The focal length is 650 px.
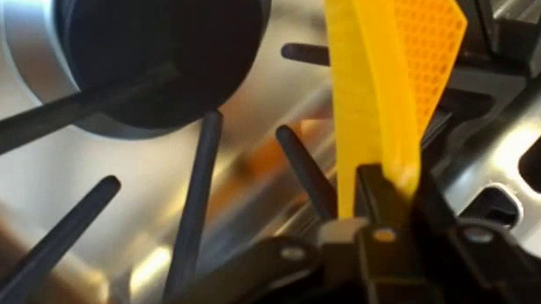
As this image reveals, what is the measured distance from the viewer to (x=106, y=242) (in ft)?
1.009

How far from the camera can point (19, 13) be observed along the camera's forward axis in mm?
244

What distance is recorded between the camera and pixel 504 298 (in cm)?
10.0

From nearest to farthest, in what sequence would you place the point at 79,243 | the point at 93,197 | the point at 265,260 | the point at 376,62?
the point at 265,260
the point at 376,62
the point at 93,197
the point at 79,243

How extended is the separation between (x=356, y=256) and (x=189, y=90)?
0.162m

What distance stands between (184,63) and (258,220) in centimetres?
11.9

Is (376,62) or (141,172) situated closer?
(376,62)

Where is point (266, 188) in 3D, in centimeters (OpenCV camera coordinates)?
(-0.2, 2.0, 34.9)

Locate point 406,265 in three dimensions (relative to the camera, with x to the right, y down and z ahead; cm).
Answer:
(2.5, 2.1, 11.8)

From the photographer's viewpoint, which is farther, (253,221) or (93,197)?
(253,221)

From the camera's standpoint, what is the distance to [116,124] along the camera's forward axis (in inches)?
10.32

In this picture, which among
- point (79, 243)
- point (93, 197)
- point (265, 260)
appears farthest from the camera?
point (79, 243)

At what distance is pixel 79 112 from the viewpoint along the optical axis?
8.84 inches

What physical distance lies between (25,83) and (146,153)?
65 millimetres

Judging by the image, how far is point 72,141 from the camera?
0.278m

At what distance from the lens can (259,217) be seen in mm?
354

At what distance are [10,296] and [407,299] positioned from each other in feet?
0.539

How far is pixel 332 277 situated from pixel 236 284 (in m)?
0.021

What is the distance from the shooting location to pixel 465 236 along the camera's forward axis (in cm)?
12.7

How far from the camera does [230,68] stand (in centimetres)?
27.6

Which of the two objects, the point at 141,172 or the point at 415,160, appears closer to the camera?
the point at 415,160

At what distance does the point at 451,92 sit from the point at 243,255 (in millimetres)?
238

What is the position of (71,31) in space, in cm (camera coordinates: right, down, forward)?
(-7.4, -4.5, 23.9)
